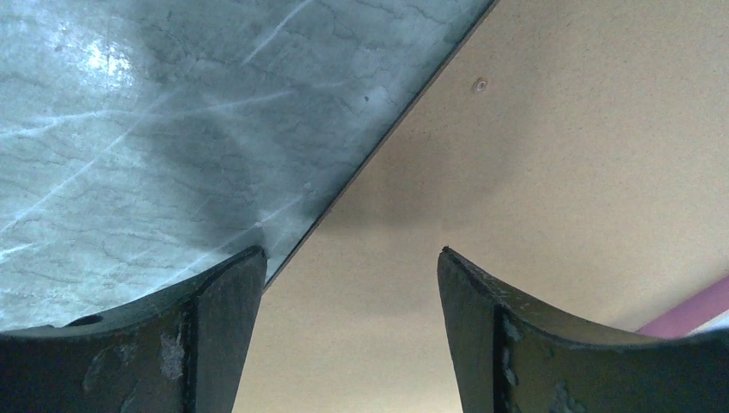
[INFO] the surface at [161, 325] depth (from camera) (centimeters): 7.5
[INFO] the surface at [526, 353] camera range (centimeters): 6.8
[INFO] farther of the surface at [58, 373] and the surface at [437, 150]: surface at [437, 150]
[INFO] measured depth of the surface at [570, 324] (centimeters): 7.4
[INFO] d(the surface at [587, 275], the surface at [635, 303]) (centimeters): 8.3
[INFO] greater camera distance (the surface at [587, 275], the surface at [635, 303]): surface at [635, 303]
